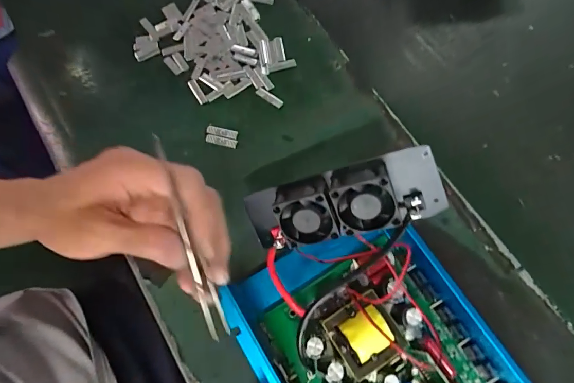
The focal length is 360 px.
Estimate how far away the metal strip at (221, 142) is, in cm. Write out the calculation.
Edge pixels: (205, 137), (237, 144)
Physical size: about 3.1 cm
Size in the image = sqrt((237 - 205)^2 + (144 - 137)^2) = 33 px
Distance from the camera = focal length * physical size / size in the image = 360 * 3.1 / 33 = 33.8 cm
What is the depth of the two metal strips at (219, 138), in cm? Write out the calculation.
Edge pixels: (205, 133), (237, 140)
Physical size: about 3.1 cm
Size in the image = sqrt((237 - 205)^2 + (140 - 133)^2) = 33 px
Distance from the camera = focal length * physical size / size in the image = 360 * 3.1 / 33 = 33.8 cm
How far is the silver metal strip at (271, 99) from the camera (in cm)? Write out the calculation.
Edge pixels: (257, 89), (282, 106)
Physical size: about 3.0 cm
Size in the image = sqrt((282 - 257)^2 + (106 - 89)^2) = 30 px
Distance from the camera = focal length * physical size / size in the image = 360 * 3.0 / 30 = 36.0 cm
